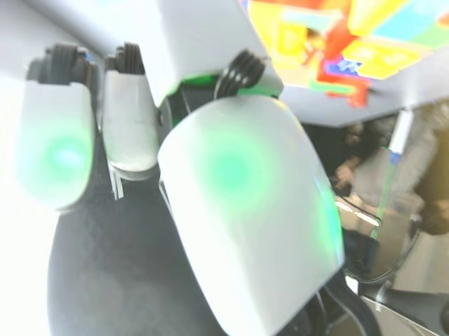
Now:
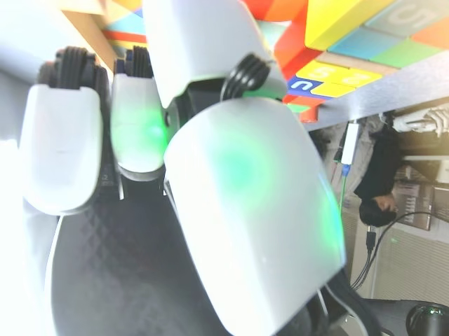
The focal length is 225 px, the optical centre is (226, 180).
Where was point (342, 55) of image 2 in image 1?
[382, 38]
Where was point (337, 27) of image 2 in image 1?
[375, 15]
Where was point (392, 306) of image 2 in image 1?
[428, 298]
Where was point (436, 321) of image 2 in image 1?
out of view
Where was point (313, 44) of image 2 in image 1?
[357, 29]
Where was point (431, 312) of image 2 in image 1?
out of view
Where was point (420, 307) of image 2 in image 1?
out of view
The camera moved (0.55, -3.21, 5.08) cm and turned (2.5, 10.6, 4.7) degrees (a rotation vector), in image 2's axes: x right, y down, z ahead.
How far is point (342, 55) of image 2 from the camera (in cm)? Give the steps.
Same point in image 1: (382, 38)
Lens distortion: too large to triangulate
Depth by eye: about 14.1 cm
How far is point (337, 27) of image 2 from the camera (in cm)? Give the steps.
Same point in image 1: (375, 15)
Lens distortion: too large to triangulate
Depth by eye: about 11.3 cm
